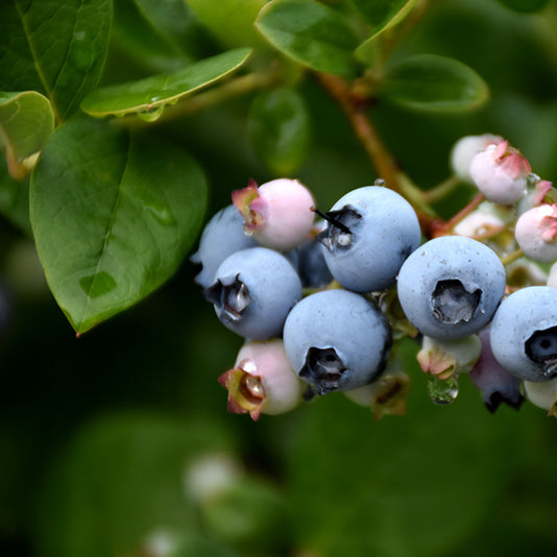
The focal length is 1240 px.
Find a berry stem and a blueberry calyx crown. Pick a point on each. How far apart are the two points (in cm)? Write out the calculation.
Berry stem: pixel (373, 141), depth ≈ 19.4 cm
Blueberry calyx crown: pixel (553, 350), depth ≈ 15.8 cm
Difference in the image plane ≈ 3.9 cm
Depth difference = 19.4 - 15.8 = 3.6 cm
Straight-line distance = sqrt(difference in the image plane^2 + depth difference^2) = sqrt(3.9^2 + 3.6^2) = 5.3 cm
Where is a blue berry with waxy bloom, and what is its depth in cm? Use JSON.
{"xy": [337, 341], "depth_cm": 16.1}
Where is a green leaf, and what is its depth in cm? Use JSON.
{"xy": [112, 217], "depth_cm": 17.8}
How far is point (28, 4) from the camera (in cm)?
18.0
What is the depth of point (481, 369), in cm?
17.2
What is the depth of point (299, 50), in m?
0.182
